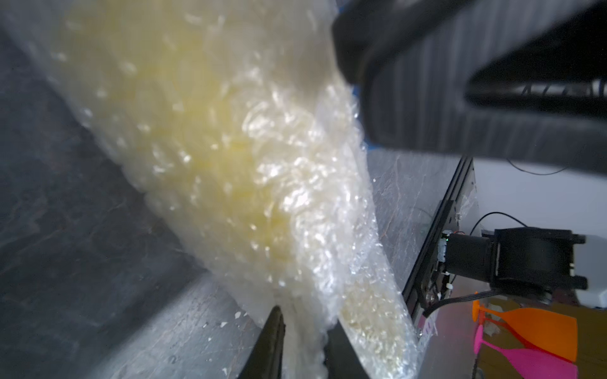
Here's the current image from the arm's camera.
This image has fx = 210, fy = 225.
Roughly how far is point (138, 251) from point (433, 250) in the actual scene?
36.4cm

Let me know the depth of point (180, 273).
11.1cm

What's the depth to point (507, 287)?
28.6cm

Camera-to-point (138, 251) range?
9.9cm

Which object has the greater depth, point (433, 250) or point (213, 283)?
Point (433, 250)

Which has more distance from the camera: point (448, 291) or point (66, 353)?
Point (448, 291)

Kindly provide the distance between point (180, 273) and point (213, 283).
1.9cm

